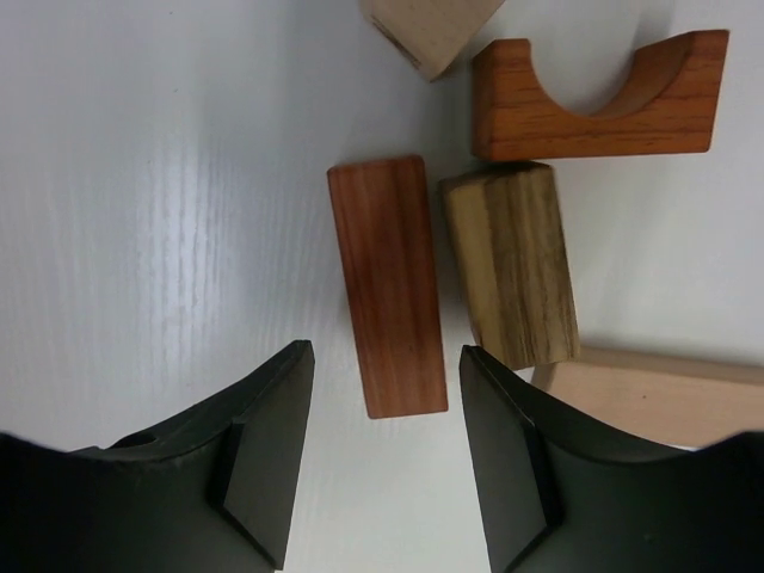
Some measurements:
Swiping the light tan wooden block at (x=661, y=399) away from the gripper: left or right, from the camera's view?
Answer:
Right.
A crop window starts centred on the image; to move it farther from the reddish-brown arch block at (x=661, y=112), should it slide right or left?
Answer:
Left.
